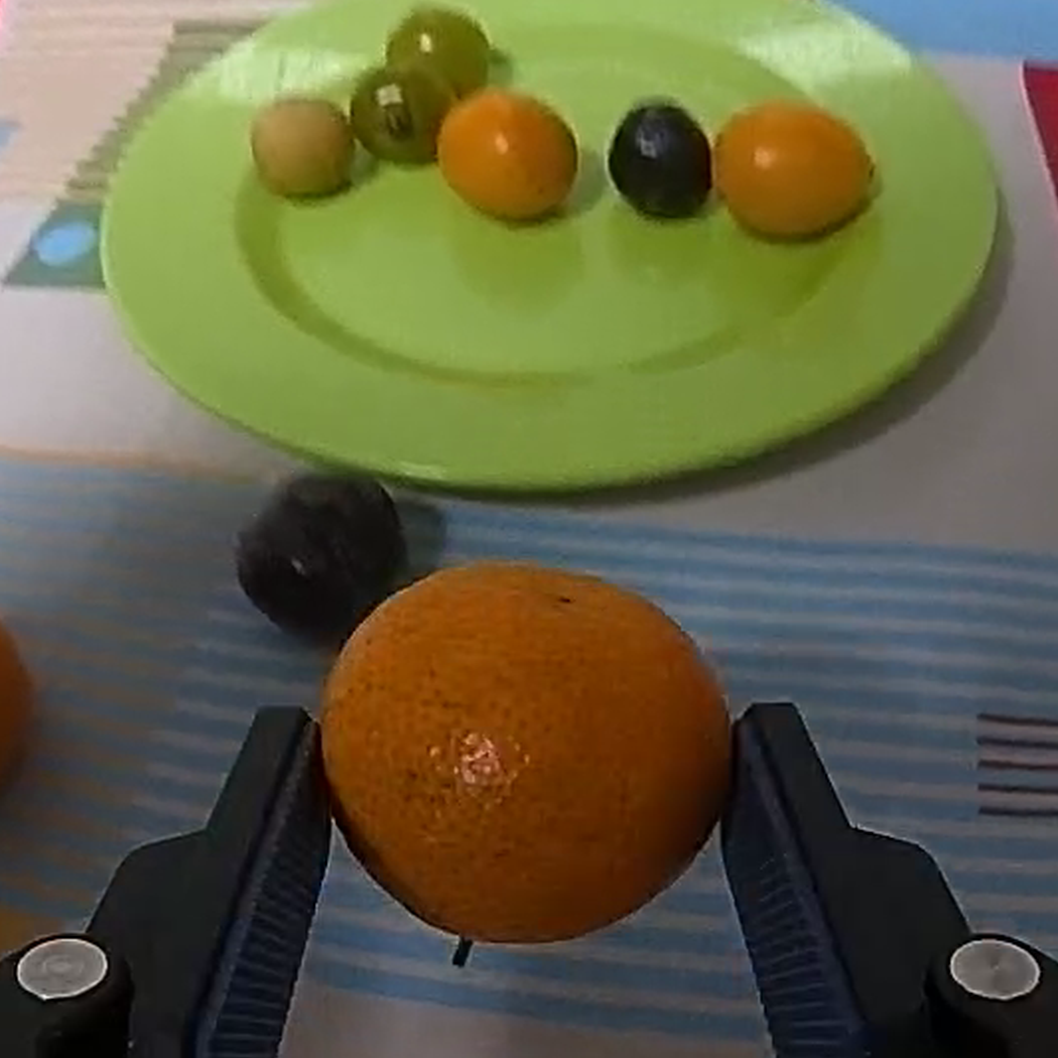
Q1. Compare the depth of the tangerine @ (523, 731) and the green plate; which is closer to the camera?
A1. the tangerine

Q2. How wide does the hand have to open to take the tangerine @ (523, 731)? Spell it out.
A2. thirty-nine millimetres

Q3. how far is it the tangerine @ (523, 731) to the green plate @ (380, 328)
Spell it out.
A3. one hundred seventy-nine millimetres

